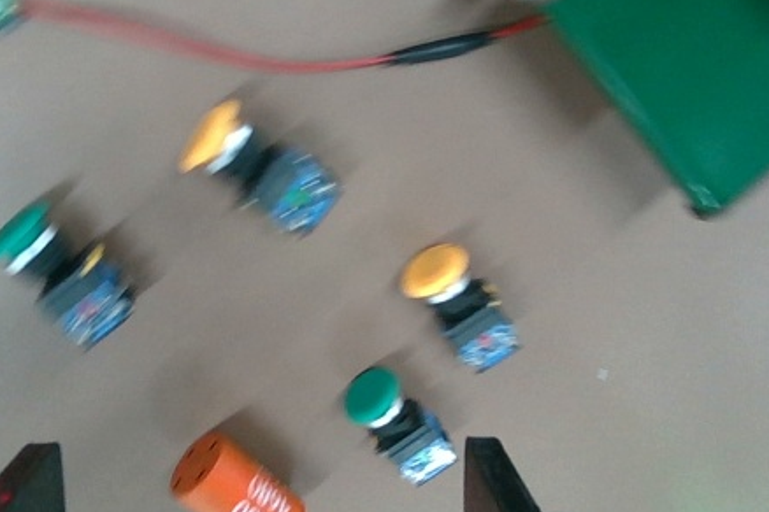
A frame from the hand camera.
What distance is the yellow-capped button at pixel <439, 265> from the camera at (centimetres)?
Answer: 39.4 centimetres
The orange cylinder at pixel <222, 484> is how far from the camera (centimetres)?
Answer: 40.6 centimetres
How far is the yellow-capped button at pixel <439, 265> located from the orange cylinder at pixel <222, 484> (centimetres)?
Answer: 18.5 centimetres
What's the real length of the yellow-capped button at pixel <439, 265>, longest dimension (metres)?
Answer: 0.043 metres
